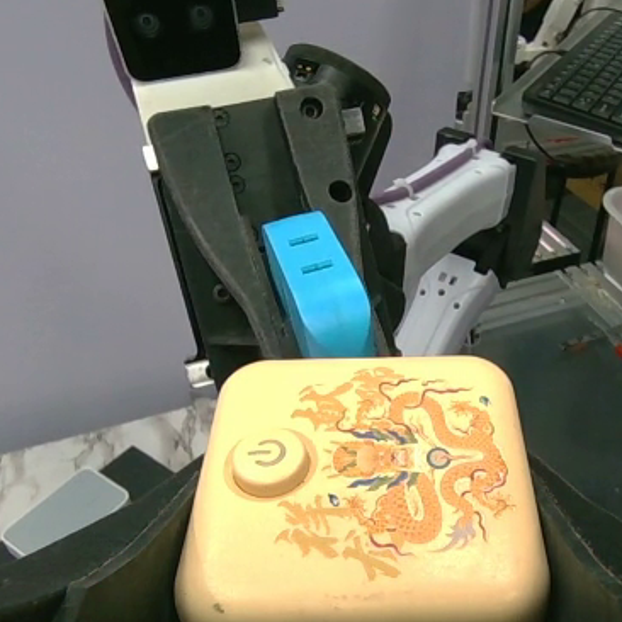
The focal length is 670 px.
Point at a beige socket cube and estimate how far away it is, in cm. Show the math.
Position in the image: (361, 590)
Endpoints: (181, 556), (542, 551)
Span in the image = √((542 - 181)² + (556 - 551)²) = 361 px
Actual span ≈ 5.4 cm
Distance from the camera = focal length × actual span / span in the image = 670 × 5.4 / 361 = 10.0 cm
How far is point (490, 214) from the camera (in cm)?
53.0
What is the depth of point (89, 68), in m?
0.57
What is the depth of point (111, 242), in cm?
68.1
